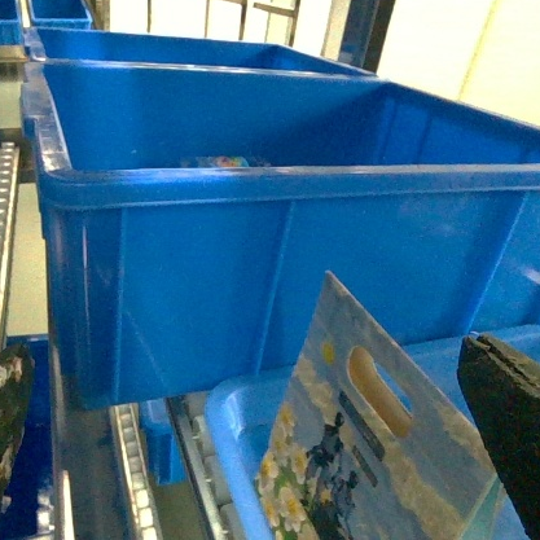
From the fingertips, how far forward (along the gripper axis) is the flower-printed bag? Answer in a sentence.
Moving straight along its axis, the tool tip reaches the level of the flower-printed bag after 0.074 metres.
Which side would I find the flower-printed bag on relative to my fingers, left or right? Answer in a sentence.
Aligning the TCP with the flower-printed bag requires a shift to the right.
Vertically, in the tool's frame, how far is it from the tool tip's line to the flower-printed bag? Answer in a sentence.
In the gripper frame, the vertical correction needed to align with the flower-printed bag is 0.134 metres down.
